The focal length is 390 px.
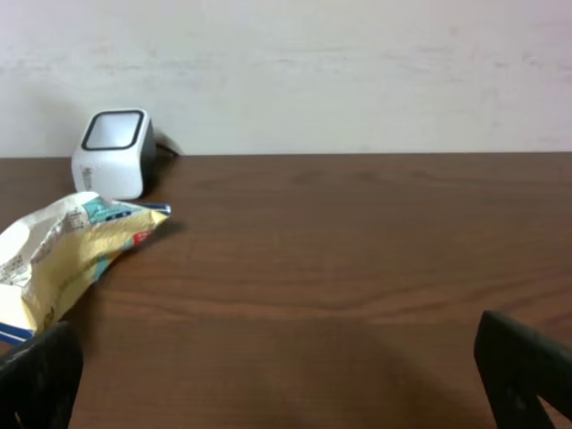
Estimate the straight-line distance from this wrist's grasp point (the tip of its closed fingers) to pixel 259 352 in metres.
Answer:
0.210

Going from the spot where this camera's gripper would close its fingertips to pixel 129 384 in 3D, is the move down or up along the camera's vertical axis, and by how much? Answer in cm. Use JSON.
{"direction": "down", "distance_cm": 8.6}

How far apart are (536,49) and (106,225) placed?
57.7 cm

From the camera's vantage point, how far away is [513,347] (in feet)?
0.271

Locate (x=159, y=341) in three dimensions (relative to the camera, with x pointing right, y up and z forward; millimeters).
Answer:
(-100, -100, 301)

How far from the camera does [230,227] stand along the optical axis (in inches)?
17.20

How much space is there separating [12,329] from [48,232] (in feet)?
0.268

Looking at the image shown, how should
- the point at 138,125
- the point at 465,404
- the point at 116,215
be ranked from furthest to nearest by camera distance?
1. the point at 138,125
2. the point at 116,215
3. the point at 465,404

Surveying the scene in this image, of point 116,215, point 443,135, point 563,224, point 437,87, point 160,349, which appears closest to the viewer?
point 160,349

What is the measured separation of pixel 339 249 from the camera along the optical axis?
0.398m

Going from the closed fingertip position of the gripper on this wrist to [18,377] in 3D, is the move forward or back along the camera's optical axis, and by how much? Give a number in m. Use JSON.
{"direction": "back", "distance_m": 0.025}

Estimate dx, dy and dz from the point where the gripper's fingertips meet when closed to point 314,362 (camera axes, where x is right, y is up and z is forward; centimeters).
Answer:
(2.4, -7.4, 18.8)

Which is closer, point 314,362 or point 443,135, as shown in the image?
point 314,362

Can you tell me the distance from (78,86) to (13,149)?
17.4 centimetres

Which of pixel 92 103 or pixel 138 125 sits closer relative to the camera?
pixel 138 125

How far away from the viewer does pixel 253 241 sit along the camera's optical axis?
0.413 meters

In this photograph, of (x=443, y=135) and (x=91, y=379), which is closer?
(x=91, y=379)

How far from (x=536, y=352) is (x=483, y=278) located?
312 mm

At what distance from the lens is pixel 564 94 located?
0.553 meters

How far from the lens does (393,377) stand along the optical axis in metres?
0.272

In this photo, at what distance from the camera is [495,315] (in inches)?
3.63

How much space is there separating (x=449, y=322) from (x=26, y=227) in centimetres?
35.7

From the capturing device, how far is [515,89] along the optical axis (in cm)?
55.1

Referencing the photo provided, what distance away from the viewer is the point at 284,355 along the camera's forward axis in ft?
0.946

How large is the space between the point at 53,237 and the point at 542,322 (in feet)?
1.335

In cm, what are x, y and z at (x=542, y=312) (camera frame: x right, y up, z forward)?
(20.9, -8.0, 32.1)

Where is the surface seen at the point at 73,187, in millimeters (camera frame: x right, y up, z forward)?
(-299, 38, 529)
